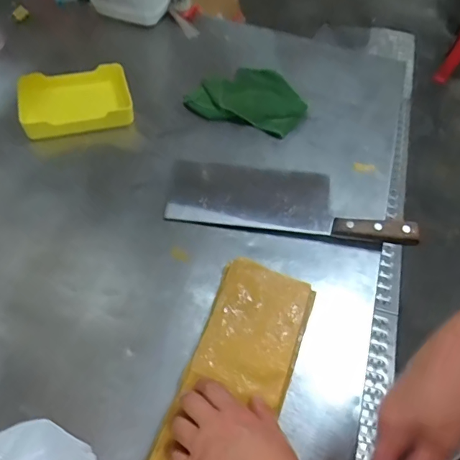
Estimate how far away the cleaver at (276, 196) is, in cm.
61.9
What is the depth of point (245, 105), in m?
0.74
